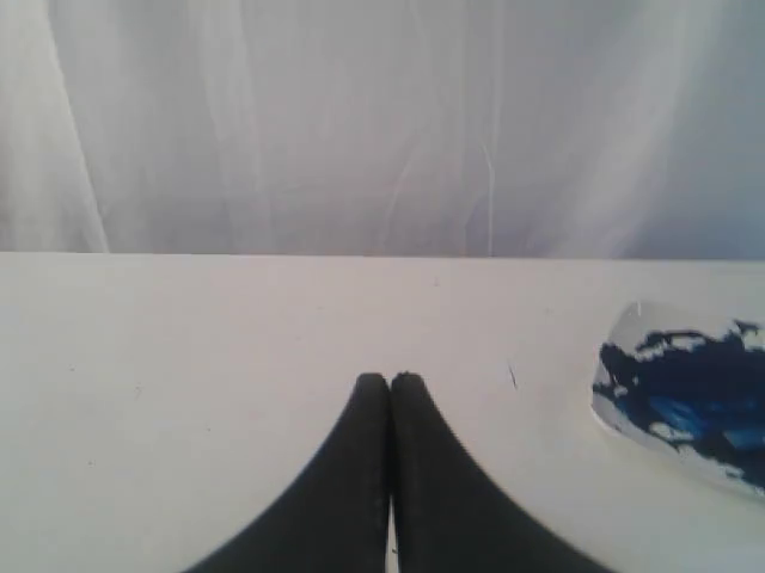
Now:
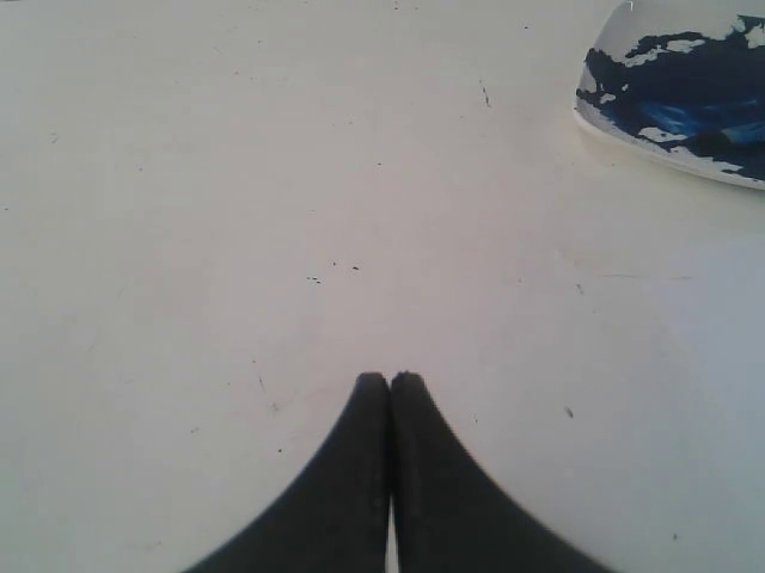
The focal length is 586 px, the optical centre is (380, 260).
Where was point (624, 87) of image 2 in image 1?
[635, 380]
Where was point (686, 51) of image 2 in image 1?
[689, 350]
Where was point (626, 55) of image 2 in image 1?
[636, 349]
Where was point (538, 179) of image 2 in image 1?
[561, 466]
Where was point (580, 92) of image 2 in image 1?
[596, 386]
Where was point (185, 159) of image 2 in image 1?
[252, 419]
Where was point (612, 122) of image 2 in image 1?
[625, 416]
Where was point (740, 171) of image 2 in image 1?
[742, 476]
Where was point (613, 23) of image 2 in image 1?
[623, 319]
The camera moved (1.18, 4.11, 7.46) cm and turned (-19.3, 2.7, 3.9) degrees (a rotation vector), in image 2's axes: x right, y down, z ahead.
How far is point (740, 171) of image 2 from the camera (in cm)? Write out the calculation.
Same point in image 1: (742, 476)
Lens distortion: small
With the camera's turn undone = (742, 476) rotated by (19.3, -2.7, -3.9) degrees = (693, 245)
Disparity in y = 245 - 171 = 74 px
Pixels from centre = 245 - 260 = -15 px
Depth = (focal length × move down - pixels from centre × move ahead) / disparity = (586 × 4.11 - (-15) × 7.46) / 74 = (2408.46 - (-111.9)) / 74 = 2520.36 / 74 = 34.1 cm
